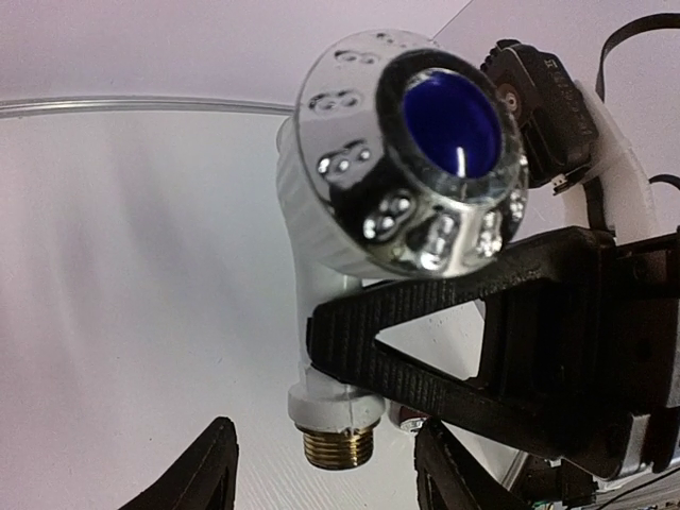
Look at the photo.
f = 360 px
Query: How far from the camera would you say point 336,215 is? Measure in centimetres.
Result: about 6.0 centimetres
Query: Is point 304,27 further back in the scene than point 45,443? Yes or no?
Result: yes
Query: Estimate how far point 304,27 lies from point 469,142 in the physical scene. Measure in centimetres.
Result: about 52.9 centimetres
Query: the depth at point 469,142? Measure in centimetres.
Result: about 6.1 centimetres
